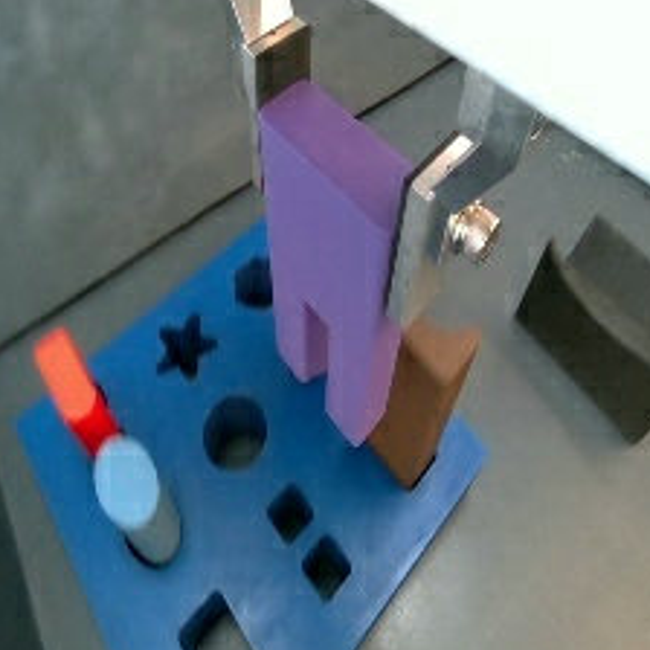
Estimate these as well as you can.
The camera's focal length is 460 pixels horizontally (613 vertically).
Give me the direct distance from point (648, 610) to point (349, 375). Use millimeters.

approx. 278 millimeters

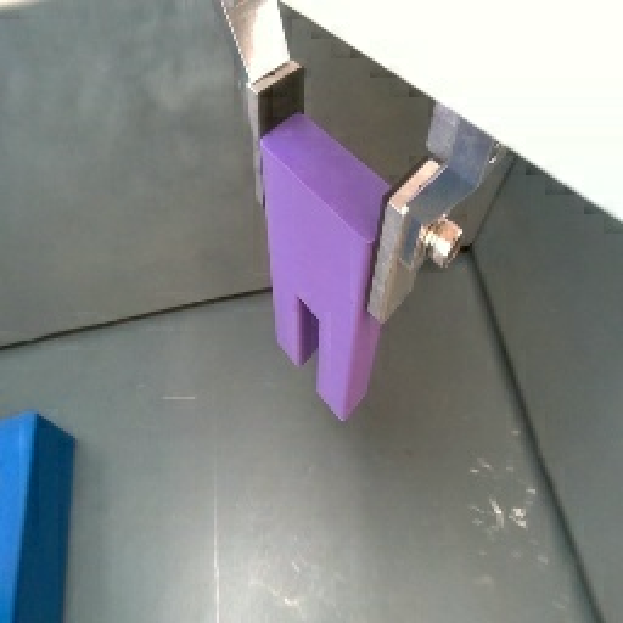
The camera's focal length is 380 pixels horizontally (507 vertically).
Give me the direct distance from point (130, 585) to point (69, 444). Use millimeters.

approx. 104 millimeters

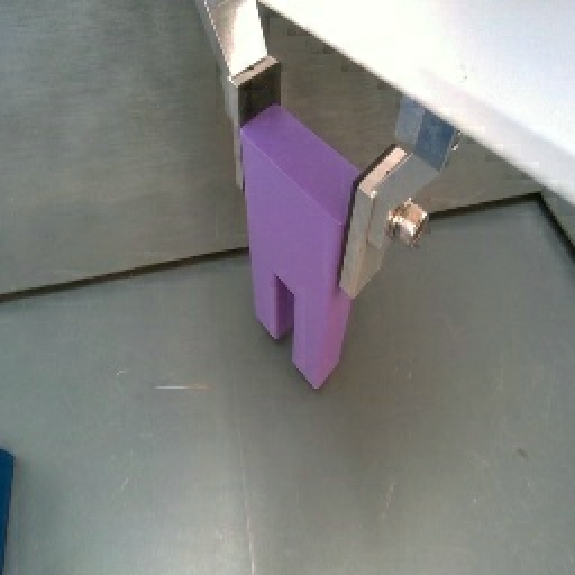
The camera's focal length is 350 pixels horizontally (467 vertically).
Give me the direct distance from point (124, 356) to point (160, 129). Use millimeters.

approx. 110 millimeters

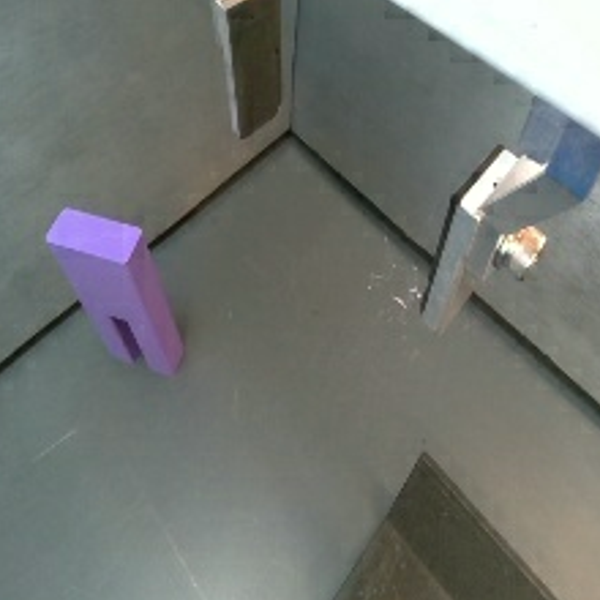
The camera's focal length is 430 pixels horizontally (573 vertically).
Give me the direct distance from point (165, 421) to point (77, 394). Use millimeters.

approx. 69 millimeters

